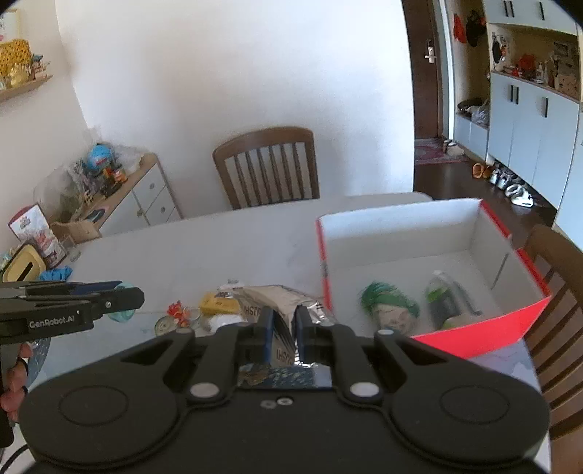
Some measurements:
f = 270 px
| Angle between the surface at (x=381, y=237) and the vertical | 3° |
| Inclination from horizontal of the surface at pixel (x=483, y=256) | 88° |
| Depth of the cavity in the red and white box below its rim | 10.4 cm |
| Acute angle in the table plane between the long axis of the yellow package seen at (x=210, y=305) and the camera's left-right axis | 9° |
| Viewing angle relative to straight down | 53° |
